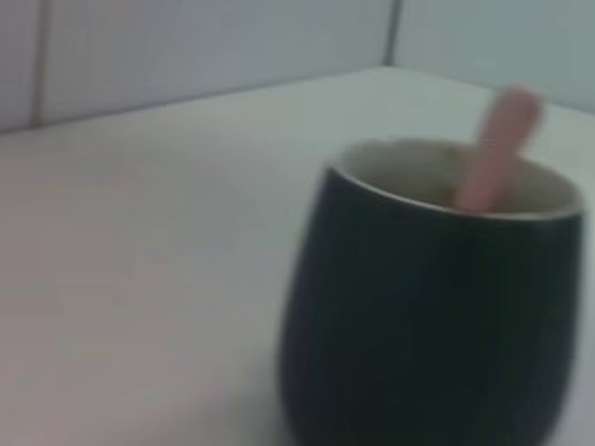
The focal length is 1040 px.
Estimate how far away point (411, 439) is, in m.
0.292
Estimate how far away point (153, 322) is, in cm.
38.9
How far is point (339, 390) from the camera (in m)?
0.297
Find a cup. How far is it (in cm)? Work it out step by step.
Pixel: (429, 333)
Endpoints: (293, 288), (574, 348)
Span in pixels = sqrt((574 - 293)**2 + (348 - 288)**2) = 287 px
Actual span ~ 8.5 cm
Depth = focal length * actual span / span in pixels = 1040 * 8.5 / 287 = 30.8 cm
